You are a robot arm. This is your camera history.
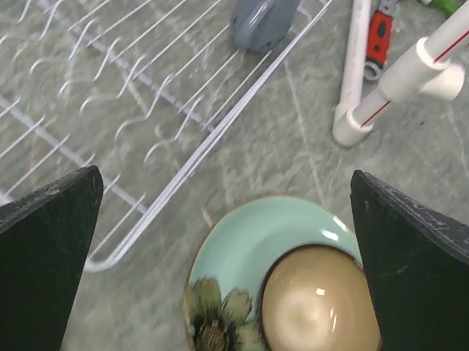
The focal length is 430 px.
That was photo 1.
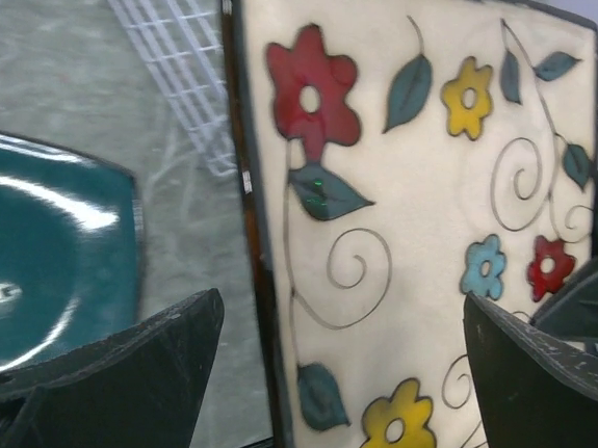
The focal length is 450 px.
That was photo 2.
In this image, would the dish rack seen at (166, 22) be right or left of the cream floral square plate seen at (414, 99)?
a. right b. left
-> b. left
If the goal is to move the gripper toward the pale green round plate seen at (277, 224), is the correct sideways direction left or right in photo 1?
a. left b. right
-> b. right
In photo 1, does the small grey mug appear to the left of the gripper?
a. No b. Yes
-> a. No
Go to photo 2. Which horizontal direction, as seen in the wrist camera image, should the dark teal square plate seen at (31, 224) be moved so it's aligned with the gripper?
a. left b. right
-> b. right
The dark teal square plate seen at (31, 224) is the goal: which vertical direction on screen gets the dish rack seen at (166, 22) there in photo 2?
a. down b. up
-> a. down
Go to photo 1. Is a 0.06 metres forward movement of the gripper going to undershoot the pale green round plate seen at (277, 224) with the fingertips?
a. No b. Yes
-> b. Yes
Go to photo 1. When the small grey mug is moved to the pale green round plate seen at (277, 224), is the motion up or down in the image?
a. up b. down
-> b. down
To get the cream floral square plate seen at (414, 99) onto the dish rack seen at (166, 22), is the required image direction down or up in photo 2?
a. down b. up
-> b. up
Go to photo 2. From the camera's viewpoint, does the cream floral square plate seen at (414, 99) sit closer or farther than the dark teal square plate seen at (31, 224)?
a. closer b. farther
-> a. closer
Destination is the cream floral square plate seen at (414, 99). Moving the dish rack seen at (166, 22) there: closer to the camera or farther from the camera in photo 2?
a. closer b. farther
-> a. closer
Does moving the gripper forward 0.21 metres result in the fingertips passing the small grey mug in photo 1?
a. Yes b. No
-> b. No
